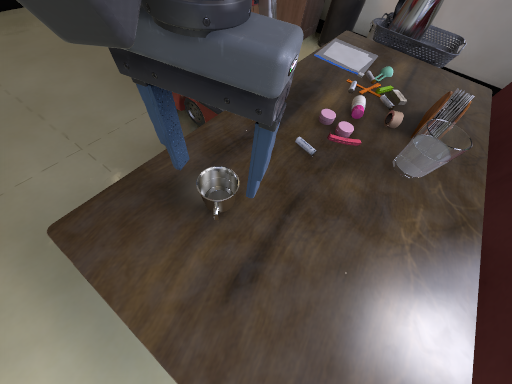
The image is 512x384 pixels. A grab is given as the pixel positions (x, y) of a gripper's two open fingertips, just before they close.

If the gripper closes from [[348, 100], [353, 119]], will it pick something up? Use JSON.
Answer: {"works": true}

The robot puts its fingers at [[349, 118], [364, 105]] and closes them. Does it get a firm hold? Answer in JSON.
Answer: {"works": true}

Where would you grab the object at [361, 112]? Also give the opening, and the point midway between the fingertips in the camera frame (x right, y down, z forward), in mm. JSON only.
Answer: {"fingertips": [[346, 107], [365, 112]], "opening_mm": 50, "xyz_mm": [255, -209, 499]}

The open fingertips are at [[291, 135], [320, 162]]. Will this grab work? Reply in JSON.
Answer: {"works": true}

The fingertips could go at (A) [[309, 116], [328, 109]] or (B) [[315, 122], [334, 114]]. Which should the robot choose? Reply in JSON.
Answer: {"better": "B", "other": "slips"}

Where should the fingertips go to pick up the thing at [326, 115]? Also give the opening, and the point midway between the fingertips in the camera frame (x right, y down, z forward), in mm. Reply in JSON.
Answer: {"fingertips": [[315, 114], [337, 124]], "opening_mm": 56, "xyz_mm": [169, -175, 470]}

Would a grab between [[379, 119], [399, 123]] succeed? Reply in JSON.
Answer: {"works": true}

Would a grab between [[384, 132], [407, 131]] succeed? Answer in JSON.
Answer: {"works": false, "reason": "misses"}

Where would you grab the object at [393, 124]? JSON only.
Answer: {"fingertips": [[379, 116], [401, 130]]}

